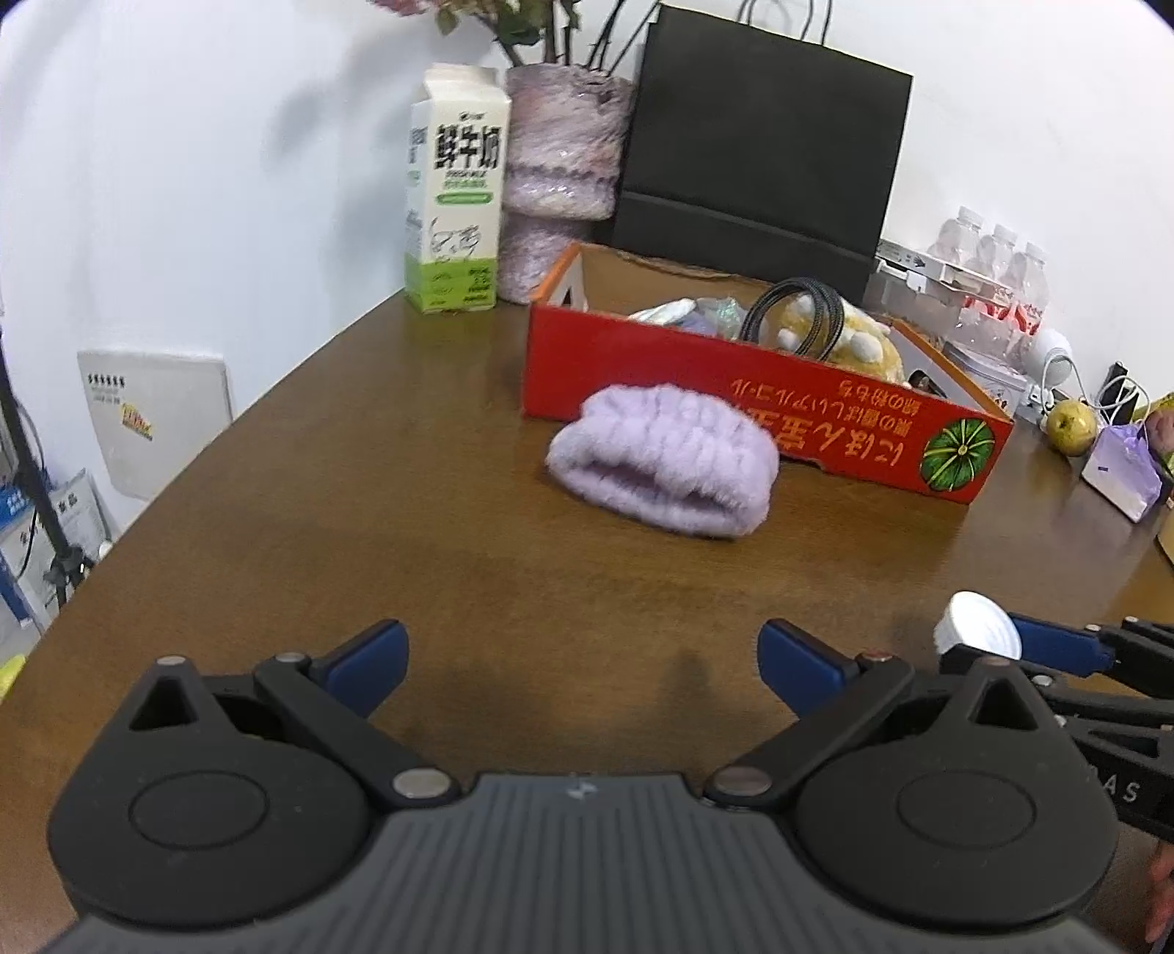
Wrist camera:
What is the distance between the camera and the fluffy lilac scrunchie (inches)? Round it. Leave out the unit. 9
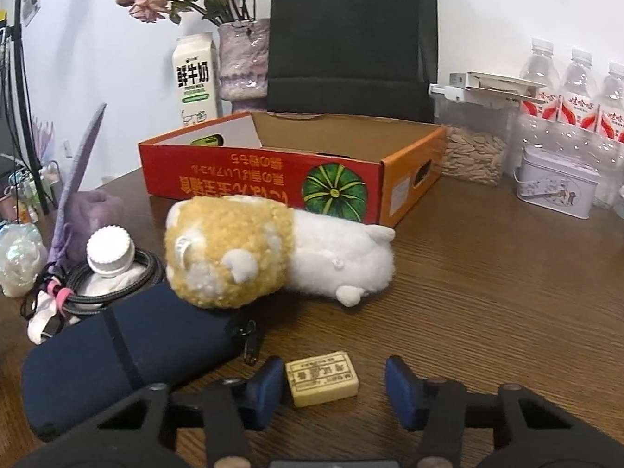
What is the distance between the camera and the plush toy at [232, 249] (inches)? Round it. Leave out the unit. 5
